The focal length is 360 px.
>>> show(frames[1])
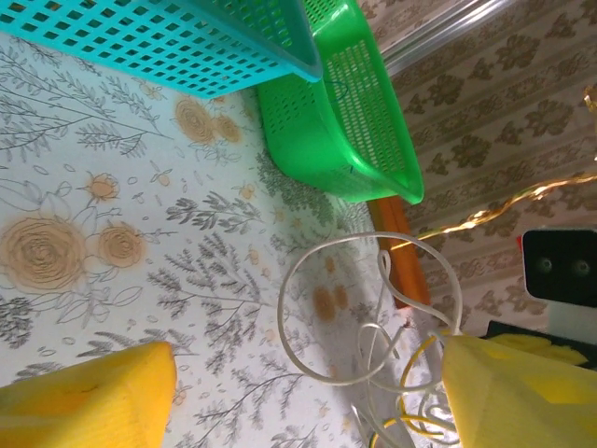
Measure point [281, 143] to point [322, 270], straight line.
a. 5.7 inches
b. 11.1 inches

a

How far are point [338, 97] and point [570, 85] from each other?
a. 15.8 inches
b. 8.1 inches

a

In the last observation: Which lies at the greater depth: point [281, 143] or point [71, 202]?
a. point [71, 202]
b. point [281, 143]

b

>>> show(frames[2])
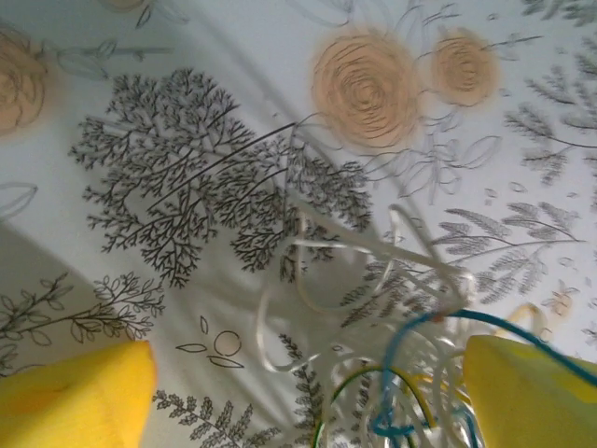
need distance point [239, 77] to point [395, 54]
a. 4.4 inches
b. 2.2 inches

b

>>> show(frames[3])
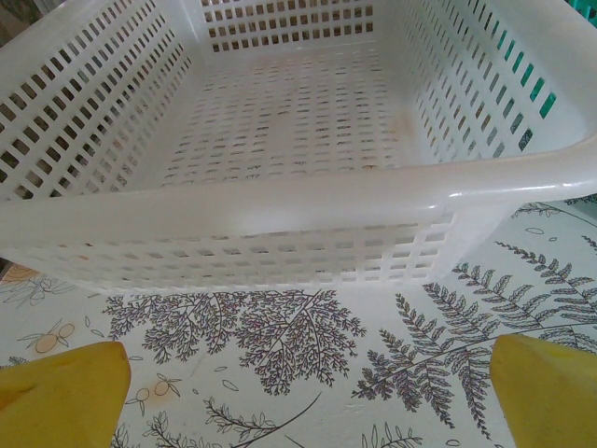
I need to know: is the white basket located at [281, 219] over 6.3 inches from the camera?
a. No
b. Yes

a

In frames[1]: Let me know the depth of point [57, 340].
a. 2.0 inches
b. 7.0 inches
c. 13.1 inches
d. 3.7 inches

b

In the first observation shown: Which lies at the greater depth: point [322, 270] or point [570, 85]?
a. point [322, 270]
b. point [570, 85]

b

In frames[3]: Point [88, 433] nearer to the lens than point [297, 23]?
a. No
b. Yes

b

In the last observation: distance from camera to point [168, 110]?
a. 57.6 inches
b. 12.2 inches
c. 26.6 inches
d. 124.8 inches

b

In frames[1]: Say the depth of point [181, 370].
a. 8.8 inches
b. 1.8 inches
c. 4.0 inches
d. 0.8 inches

a

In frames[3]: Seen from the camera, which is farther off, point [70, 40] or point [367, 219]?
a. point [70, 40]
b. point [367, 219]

a

